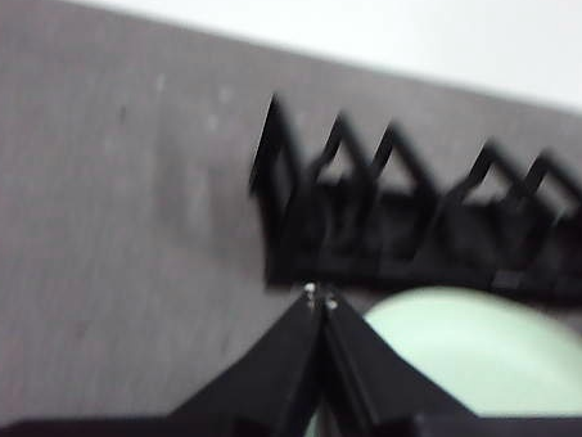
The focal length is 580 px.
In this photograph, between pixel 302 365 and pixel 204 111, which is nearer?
pixel 302 365

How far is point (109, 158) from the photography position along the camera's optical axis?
43.4cm

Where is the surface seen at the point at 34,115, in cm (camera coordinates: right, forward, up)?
(-19.6, 45.6, 8.0)

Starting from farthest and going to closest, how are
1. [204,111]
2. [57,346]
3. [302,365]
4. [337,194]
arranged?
[204,111] > [337,194] > [57,346] > [302,365]

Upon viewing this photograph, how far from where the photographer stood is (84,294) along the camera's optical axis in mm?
322

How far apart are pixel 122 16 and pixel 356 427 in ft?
2.257

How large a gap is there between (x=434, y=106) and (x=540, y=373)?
433 mm

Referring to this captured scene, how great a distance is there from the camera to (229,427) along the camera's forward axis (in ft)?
0.190

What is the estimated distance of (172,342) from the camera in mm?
312

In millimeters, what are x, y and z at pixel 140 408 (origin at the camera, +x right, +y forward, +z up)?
(-68, 276, -86)

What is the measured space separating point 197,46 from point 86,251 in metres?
0.385

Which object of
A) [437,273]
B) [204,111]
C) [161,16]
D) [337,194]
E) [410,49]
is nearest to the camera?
[437,273]

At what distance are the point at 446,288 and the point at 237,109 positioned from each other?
27.2 cm

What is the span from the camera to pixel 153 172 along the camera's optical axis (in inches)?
17.14

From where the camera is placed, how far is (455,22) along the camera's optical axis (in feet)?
2.581

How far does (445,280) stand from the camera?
40.0cm

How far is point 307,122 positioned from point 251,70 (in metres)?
0.118

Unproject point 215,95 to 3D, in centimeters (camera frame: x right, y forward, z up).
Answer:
(-7.5, 57.7, 12.2)

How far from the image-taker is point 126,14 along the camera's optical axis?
69.1 cm

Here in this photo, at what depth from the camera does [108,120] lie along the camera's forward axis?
0.481 meters

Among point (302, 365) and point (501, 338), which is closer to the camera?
point (302, 365)

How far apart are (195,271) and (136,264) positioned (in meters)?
0.035

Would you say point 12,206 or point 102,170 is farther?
point 102,170
